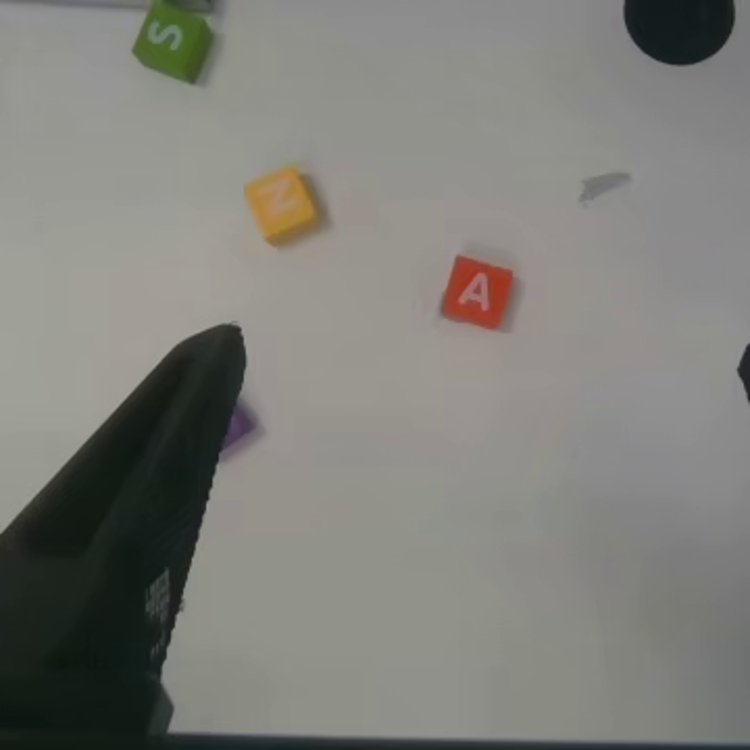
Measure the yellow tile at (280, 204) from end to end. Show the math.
Actual size ≈ 3.2 cm
Edge pixels: (268, 176), (295, 235)
Size in pixels = √((295 − 268)² + (235 − 176)²) = 65 px
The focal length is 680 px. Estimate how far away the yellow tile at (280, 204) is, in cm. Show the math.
Distance from the camera = focal length × actual size ÷ size in pixels = 680 × 3.2 ÷ 65 = 33.5 cm
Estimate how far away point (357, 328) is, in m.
0.350
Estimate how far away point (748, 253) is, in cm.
35.2
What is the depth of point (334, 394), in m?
0.349
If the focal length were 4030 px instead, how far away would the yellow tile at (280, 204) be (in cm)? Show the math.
Distance from the camera = focal length × actual size ÷ size in pixels = 4030 × 3.2 ÷ 65 = 198.4 cm
